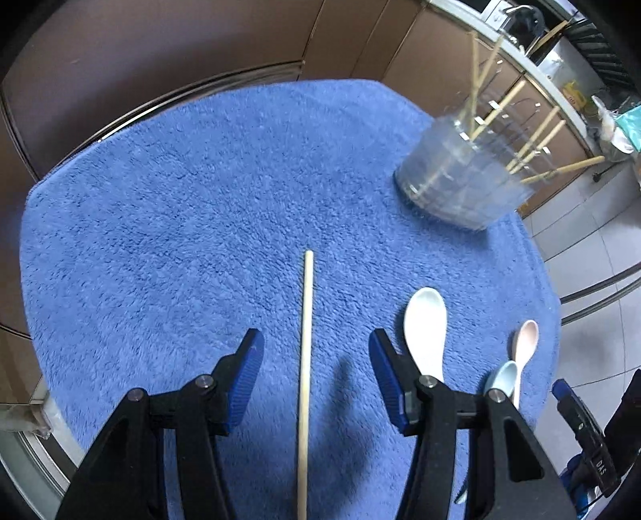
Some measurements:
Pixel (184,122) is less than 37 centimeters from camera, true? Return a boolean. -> true
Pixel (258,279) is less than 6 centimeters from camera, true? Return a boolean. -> false
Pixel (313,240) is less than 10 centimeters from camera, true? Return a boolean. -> false
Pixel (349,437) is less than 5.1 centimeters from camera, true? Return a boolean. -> false
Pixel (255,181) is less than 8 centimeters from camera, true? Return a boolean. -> false
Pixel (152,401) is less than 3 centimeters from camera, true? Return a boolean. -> false
